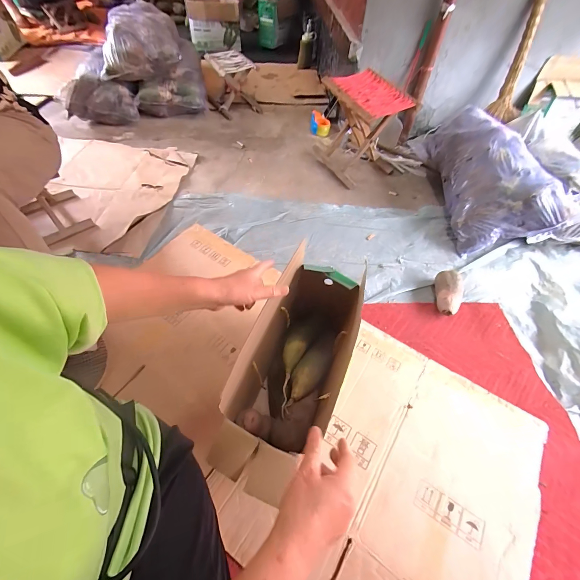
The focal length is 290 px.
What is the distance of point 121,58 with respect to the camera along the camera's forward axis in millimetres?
1438

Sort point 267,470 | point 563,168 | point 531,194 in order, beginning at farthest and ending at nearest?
point 563,168 → point 531,194 → point 267,470

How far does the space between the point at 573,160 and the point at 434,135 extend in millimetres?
530

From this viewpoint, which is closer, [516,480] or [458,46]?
[516,480]

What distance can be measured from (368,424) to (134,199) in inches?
47.51

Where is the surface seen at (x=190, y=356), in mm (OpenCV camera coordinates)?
(-273, 184, 813)

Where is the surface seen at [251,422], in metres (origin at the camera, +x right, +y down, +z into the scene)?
(-0.072, 0.249, 0.553)

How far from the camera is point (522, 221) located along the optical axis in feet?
3.29

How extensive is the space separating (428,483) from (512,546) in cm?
17.3

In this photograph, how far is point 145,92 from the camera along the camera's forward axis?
1520 mm

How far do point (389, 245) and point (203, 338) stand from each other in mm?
749

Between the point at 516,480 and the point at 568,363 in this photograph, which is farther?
the point at 568,363

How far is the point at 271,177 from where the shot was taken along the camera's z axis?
1.34m

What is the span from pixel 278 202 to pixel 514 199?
2.758 ft

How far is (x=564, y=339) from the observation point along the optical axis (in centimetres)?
87.2

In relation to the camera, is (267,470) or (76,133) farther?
(76,133)

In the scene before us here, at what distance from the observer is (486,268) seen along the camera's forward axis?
106.4 centimetres

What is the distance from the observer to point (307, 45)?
211.3 cm

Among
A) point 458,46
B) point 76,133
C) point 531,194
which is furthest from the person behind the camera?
point 76,133

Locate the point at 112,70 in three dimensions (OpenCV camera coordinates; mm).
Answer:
(-872, -1077, 1449)

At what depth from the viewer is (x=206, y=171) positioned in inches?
53.53

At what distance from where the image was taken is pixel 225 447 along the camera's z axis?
17.92 inches

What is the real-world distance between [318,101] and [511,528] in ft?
6.89
